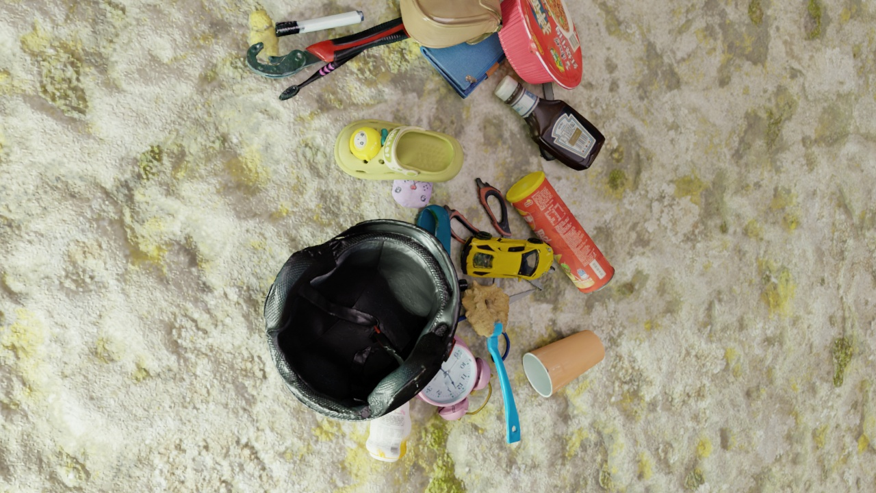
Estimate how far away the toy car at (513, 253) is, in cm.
99.3
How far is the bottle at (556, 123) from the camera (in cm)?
100.9
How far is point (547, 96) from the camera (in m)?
1.038
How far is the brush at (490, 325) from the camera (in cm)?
97.4
